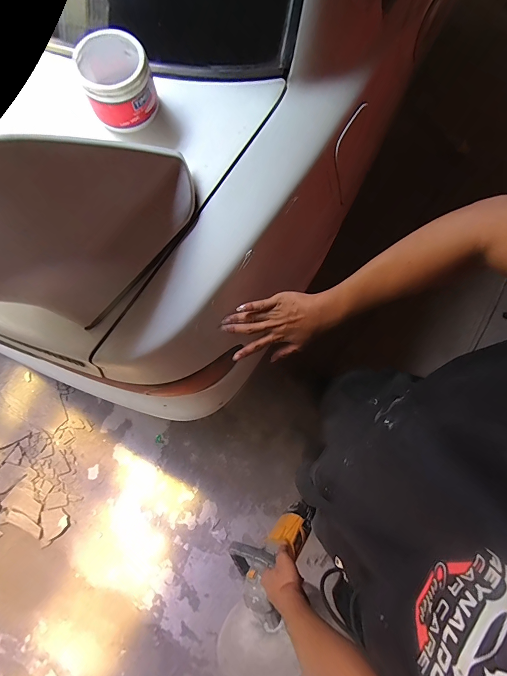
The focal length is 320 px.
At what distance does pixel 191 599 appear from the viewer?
126.6cm

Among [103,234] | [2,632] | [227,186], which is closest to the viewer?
[103,234]

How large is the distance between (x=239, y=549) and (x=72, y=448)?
39.63 inches

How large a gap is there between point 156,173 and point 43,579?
1.571 metres

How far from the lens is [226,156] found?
52.3cm

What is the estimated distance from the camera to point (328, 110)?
58.2 centimetres

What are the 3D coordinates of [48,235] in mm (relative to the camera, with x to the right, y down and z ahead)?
(-262, -130, 412)

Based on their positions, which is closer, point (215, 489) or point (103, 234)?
point (103, 234)

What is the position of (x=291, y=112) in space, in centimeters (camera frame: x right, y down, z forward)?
(6.6, -39.6, 56.8)

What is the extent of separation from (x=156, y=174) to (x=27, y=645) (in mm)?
1704

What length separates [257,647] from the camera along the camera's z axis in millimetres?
618

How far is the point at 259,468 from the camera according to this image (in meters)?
1.372

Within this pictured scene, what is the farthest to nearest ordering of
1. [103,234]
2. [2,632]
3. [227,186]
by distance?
[2,632] → [227,186] → [103,234]

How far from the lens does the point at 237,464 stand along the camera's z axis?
138.1 cm

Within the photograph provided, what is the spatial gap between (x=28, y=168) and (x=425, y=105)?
195.7 cm

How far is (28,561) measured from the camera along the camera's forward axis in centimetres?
126.0

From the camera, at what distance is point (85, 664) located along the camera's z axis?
1.199 meters

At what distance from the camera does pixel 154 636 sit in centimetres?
122.8

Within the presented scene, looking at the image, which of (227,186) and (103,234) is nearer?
(103,234)

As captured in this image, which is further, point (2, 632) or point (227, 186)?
point (2, 632)

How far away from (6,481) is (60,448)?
0.735 feet

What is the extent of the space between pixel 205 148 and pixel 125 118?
12.3 cm

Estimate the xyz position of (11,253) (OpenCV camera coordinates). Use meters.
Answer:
(-0.289, -0.101, 0.386)
